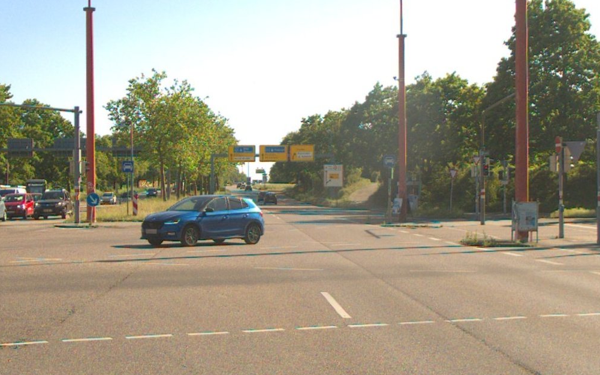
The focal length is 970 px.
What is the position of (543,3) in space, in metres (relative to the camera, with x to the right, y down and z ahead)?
(17.06, -12.33, 69.26)

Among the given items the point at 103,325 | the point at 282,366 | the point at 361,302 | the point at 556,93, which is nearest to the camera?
the point at 282,366

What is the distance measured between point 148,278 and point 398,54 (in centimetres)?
3987

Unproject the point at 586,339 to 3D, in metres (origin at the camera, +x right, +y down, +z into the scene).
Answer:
(3.14, 1.60, 10.87)

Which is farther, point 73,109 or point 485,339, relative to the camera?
point 73,109

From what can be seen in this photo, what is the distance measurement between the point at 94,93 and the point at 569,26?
112 ft

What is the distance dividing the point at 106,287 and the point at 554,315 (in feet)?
23.4

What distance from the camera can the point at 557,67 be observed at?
6504 centimetres

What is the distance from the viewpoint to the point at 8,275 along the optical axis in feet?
58.3

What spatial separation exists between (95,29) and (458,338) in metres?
39.6

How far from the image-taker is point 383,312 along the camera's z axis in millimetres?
13079

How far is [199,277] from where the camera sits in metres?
17.7

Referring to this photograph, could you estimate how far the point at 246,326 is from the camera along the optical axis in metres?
11.5

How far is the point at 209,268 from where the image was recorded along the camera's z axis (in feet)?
64.5

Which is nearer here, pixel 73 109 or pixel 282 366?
pixel 282 366

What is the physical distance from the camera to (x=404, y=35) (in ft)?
182

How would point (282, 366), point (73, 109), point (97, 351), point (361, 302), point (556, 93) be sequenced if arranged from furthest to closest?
point (556, 93), point (73, 109), point (361, 302), point (97, 351), point (282, 366)

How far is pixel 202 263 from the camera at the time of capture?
68.8 ft

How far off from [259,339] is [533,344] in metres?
2.93

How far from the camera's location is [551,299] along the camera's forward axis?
15.0m

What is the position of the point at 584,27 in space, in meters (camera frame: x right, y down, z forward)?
(19.51, -10.52, 68.11)

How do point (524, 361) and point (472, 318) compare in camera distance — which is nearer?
point (524, 361)

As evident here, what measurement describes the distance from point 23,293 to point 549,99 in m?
54.0
